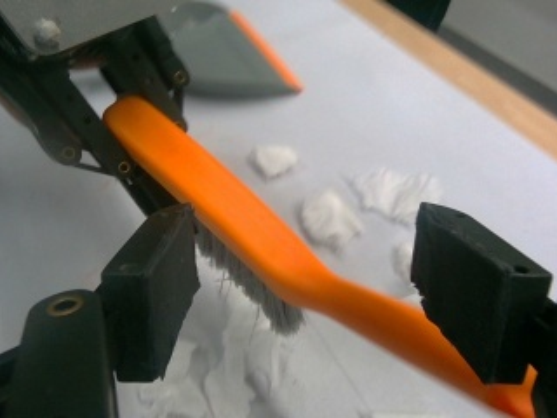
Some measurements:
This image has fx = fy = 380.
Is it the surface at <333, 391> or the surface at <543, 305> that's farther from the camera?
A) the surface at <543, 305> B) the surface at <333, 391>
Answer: B
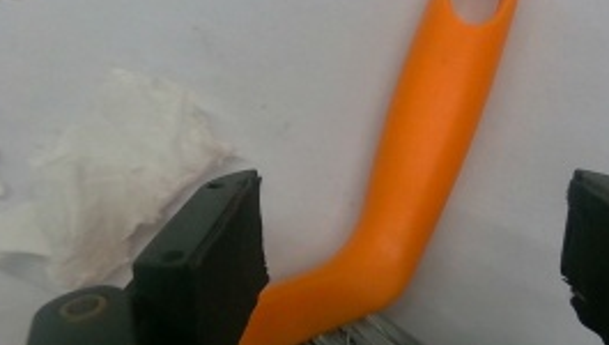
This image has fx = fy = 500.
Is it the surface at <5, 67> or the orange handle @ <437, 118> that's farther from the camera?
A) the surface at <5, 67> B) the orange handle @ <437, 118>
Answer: A
